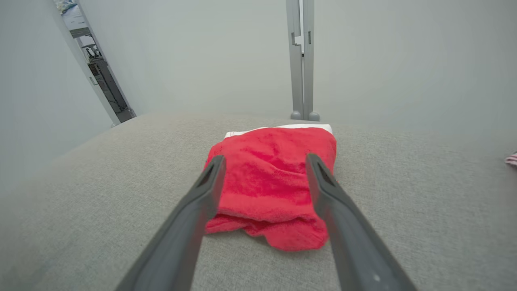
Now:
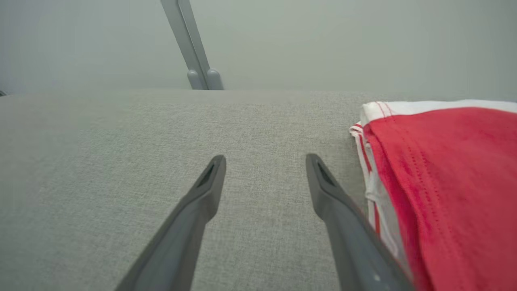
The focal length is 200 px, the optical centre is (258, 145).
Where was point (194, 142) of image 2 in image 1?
[367, 155]
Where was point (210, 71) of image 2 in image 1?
[312, 113]
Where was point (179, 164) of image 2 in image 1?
[364, 168]
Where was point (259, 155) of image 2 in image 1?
[433, 170]
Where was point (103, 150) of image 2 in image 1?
hidden
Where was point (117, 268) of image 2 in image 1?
hidden
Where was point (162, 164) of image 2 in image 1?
[349, 167]
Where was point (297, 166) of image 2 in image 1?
[472, 181]
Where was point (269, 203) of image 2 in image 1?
[461, 202]
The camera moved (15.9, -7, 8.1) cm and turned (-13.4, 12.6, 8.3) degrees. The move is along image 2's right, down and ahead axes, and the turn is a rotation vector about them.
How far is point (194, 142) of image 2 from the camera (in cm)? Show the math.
Match in image 1: (367, 155)
Lens distortion: small
Without the rotation = (367, 155) rotated by (13.4, -12.6, -8.3) degrees = (314, 97)
Parallax in x = 314 - 194 = 120 px
Pixels from centre = 314 - 258 = 56 px
Depth = (focal length * move right - pixels from centre * move ahead) / parallax = (200 * 15.9 - 56 * 8.1) / 120 = (3180 - 453.6) / 120 = 2726.4 / 120 = 22.7 cm
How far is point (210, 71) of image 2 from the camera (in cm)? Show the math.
Match in image 1: (312, 113)
Lens distortion: small
Without the rotation = (312, 113) rotated by (13.4, -12.6, -8.3) degrees = (260, 59)
Parallax in x = 260 - 210 = 50 px
Pixels from centre = 260 - 258 = 2 px
Depth = (focal length * move right - pixels from centre * move ahead) / parallax = (200 * 15.9 - 2 * 8.1) / 50 = (3180 - 16.2) / 50 = 3163.8 / 50 = 63.3 cm
